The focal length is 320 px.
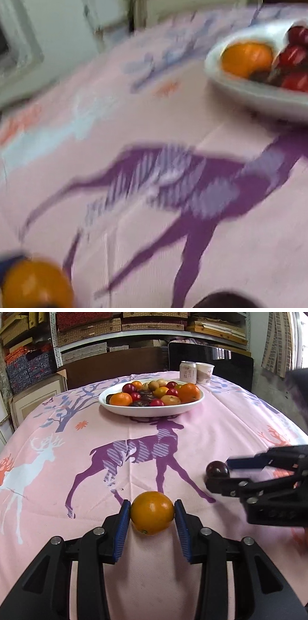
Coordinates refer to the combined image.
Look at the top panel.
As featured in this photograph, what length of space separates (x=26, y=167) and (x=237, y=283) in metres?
0.255

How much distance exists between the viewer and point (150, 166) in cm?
24.0

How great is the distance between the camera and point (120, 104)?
364 mm

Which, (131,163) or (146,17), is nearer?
(131,163)

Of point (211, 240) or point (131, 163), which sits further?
point (131, 163)

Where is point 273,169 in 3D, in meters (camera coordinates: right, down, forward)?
(0.074, 0.009, 0.191)

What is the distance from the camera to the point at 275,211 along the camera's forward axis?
16.4 centimetres

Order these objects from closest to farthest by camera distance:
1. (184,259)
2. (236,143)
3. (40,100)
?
1. (184,259)
2. (236,143)
3. (40,100)

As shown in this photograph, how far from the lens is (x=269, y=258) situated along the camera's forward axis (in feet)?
0.464

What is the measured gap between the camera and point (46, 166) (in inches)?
12.05

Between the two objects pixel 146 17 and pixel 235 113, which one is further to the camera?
pixel 146 17

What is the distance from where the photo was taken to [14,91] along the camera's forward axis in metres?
1.260

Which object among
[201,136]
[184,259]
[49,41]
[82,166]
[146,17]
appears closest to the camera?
[184,259]

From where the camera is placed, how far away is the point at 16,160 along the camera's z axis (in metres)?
0.338

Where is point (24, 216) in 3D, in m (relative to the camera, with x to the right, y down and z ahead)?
(-0.111, 0.045, 0.252)

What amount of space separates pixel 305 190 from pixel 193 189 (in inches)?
2.77

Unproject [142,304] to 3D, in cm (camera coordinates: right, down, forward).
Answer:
(-0.8, 7.3, 14.6)

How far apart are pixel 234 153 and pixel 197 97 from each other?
108 mm

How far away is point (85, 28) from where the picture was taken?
1424mm

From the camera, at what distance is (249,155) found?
0.210m

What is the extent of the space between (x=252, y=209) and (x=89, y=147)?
181mm

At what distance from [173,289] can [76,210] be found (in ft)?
0.359

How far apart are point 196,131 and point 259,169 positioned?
2.97 inches
